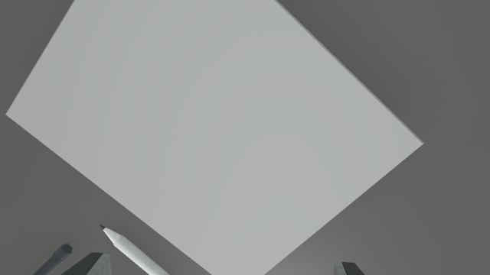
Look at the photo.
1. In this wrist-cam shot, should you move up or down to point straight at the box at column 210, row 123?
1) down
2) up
2)
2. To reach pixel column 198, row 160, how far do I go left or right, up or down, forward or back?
left 20mm, then up 12mm, then forward 72mm
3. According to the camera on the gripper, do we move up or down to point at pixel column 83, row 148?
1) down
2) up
2)
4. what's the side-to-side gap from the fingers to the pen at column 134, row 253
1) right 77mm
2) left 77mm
2)
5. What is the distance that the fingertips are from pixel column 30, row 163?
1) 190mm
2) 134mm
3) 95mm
1)
